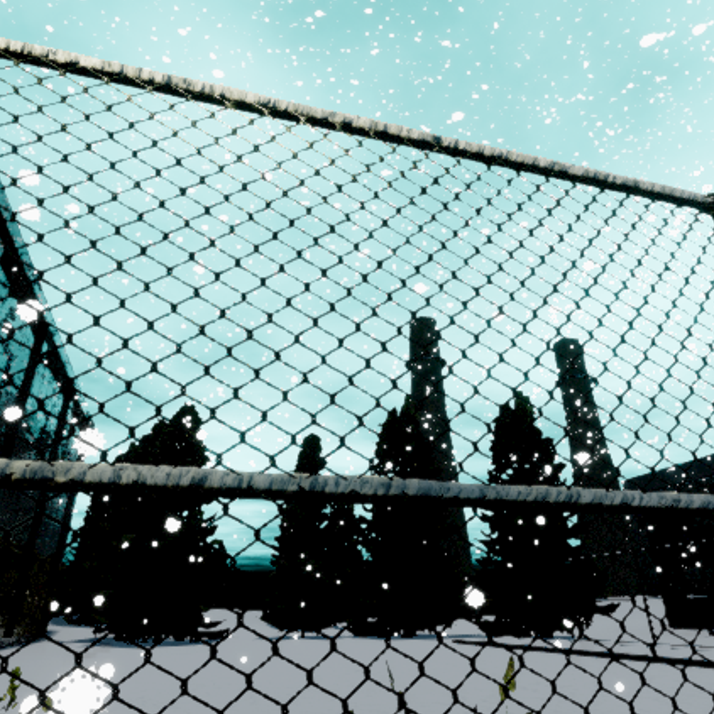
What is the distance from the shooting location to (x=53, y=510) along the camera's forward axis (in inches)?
1619

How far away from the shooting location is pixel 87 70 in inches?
81.2

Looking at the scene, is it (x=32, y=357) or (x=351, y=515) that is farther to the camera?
(x=351, y=515)

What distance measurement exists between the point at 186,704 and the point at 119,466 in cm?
866

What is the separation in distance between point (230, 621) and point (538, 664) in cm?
4664

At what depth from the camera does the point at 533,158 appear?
2.57 metres

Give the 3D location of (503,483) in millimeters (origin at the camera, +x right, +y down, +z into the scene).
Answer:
(8083, 6861, 30410)

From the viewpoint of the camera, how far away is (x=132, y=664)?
51.3 feet

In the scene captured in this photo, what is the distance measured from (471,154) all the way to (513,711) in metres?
7.70

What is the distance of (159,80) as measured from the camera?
2.15 m

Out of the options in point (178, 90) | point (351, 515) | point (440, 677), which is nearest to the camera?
point (178, 90)

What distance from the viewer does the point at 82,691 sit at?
1.79 meters

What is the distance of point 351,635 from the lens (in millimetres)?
33619

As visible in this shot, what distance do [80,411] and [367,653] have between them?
107 ft

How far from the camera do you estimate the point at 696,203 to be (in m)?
2.83

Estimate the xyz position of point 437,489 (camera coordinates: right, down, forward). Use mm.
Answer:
(255, 416, 1750)

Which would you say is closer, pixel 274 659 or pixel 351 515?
pixel 274 659

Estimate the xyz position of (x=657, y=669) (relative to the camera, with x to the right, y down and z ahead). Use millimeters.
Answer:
(6731, 6950, 12566)

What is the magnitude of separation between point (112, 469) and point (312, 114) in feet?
5.41

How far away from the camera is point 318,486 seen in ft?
5.42

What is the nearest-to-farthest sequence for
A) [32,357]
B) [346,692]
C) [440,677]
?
1. [346,692]
2. [440,677]
3. [32,357]

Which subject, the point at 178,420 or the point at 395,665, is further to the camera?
the point at 178,420

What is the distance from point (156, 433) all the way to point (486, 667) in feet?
119
